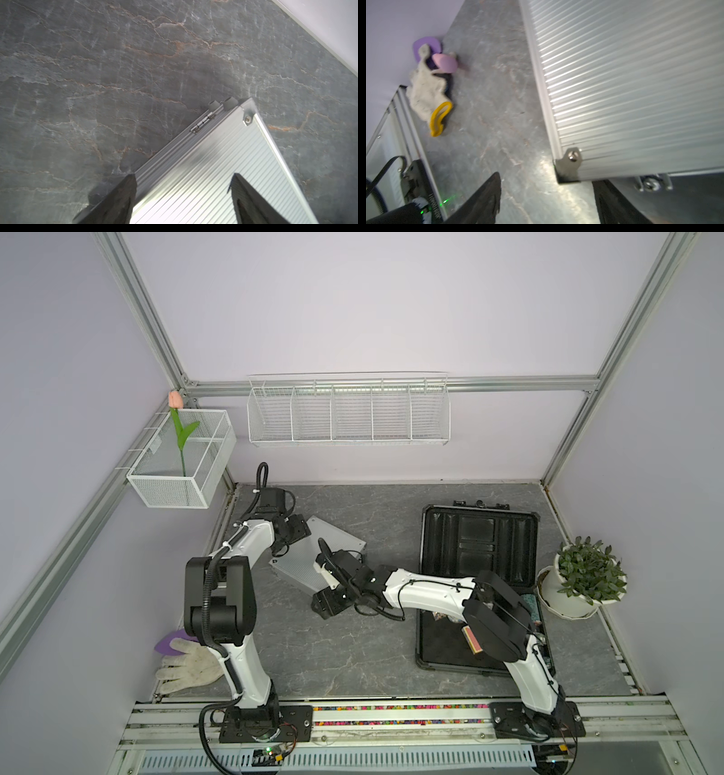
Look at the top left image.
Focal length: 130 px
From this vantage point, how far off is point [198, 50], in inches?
7.0
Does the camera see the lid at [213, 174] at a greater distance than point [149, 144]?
Nope.
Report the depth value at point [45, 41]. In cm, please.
12.9
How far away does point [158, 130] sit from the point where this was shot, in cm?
15.9
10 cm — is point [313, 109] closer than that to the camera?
Nope.
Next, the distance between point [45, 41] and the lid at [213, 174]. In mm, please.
211
